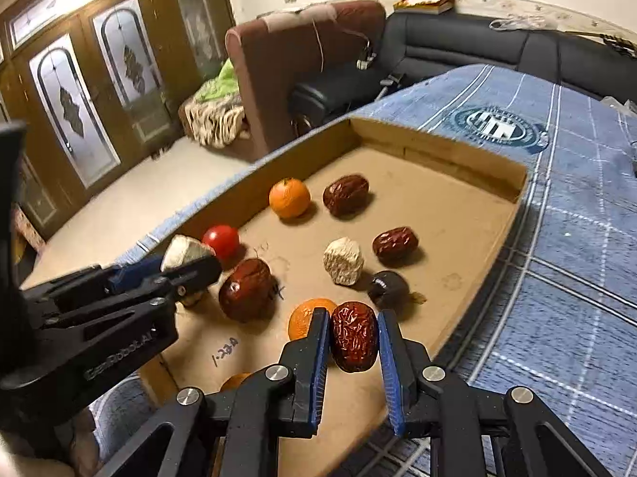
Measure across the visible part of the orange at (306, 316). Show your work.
True size: about 3.0 cm
Edge pixels: (288, 333), (326, 298)
Apparent size = sqrt((326 - 288)^2 + (333 - 298)^2) = 52 px
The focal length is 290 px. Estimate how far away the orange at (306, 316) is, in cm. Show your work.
Distance = focal length * true size / apparent size = 290 * 3.0 / 52 = 16.7 cm
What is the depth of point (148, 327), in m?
0.084
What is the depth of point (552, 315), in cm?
16.1
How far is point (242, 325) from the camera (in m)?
0.183
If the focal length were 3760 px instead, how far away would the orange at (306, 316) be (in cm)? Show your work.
Distance = focal length * true size / apparent size = 3760 * 3.0 / 52 = 216.9 cm
